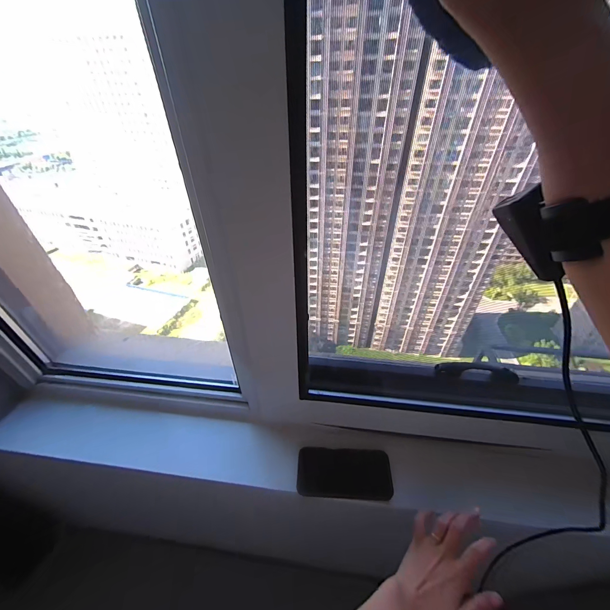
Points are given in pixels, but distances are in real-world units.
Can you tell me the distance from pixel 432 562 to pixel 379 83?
0.563m

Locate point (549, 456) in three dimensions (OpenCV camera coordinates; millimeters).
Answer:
(364, 225, 424)

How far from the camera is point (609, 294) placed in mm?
161

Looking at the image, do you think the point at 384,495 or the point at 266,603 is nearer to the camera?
the point at 384,495

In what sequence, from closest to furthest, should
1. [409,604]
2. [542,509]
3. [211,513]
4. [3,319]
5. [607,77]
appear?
[607,77]
[409,604]
[542,509]
[3,319]
[211,513]

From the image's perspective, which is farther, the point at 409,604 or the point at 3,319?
the point at 3,319

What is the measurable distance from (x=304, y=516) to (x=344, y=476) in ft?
2.285

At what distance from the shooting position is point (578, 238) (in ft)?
0.544

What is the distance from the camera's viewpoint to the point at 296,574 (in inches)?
37.77

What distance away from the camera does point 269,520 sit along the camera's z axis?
1003 mm

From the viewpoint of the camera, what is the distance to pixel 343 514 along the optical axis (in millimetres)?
1029

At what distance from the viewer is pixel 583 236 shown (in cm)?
16.3

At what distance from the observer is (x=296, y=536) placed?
1.000 meters

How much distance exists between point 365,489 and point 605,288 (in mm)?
469

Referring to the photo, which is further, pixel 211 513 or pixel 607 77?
pixel 211 513

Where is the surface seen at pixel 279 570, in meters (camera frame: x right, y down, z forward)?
(-0.085, 0.897, 0.964)

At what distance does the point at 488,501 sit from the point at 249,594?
0.897 meters

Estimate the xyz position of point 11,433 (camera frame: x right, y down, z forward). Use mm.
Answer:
(-625, 272, 605)

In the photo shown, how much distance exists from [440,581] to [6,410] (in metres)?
0.859

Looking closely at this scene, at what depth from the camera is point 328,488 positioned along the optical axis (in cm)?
48.9

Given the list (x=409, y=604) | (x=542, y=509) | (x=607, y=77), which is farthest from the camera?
(x=542, y=509)

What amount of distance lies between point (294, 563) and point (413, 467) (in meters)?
0.733

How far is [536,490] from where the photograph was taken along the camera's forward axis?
0.435 metres
